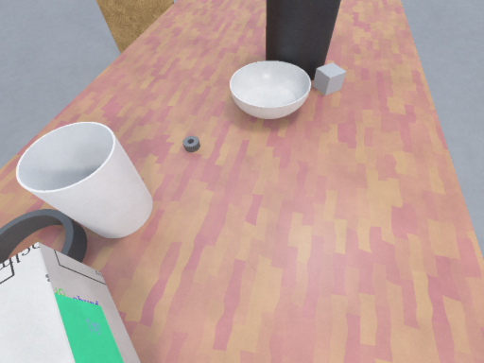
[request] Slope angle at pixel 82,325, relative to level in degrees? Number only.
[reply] 90
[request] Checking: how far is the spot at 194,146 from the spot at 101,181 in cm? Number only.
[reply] 14.4
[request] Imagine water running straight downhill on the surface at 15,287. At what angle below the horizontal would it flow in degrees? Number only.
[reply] 0
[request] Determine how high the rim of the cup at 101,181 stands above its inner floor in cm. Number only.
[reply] 9.7
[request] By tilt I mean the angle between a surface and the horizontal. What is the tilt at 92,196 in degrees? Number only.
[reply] 89
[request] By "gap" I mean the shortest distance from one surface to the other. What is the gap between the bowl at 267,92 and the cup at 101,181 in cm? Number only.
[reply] 16.4
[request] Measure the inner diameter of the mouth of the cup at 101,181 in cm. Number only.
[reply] 7.4
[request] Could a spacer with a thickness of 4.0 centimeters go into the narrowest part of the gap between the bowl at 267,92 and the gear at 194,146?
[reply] Yes
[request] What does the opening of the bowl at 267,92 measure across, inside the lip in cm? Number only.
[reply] 11.4
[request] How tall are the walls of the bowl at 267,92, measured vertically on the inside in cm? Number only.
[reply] 3.2
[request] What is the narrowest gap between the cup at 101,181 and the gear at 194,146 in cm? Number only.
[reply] 7.4
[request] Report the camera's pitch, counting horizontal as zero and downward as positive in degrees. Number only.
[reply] 55
